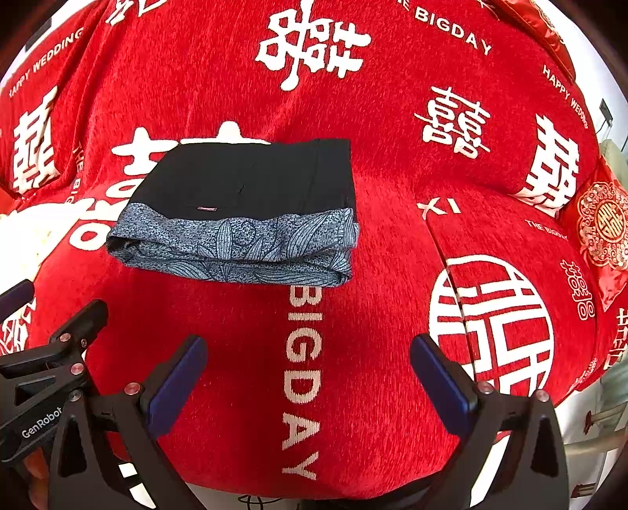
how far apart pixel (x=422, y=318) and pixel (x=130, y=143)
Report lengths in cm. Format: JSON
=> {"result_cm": 60}
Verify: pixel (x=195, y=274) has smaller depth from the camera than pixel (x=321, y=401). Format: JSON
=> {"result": false}
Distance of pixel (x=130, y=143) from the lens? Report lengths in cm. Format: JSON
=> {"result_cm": 35}
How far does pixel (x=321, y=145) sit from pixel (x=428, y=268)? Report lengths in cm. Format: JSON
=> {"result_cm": 22}
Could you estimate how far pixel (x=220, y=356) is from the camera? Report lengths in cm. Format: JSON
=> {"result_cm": 20}
